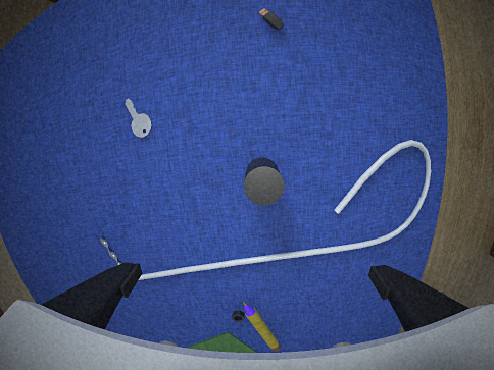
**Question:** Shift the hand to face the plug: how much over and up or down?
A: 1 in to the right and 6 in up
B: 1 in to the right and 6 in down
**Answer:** A

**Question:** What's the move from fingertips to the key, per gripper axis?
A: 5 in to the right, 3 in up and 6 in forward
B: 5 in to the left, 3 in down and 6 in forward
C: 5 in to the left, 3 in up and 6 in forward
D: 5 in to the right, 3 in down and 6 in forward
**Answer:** C

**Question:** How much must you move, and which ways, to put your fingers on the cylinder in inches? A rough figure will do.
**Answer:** 0 in to the right, 0 in up and 4 in forward

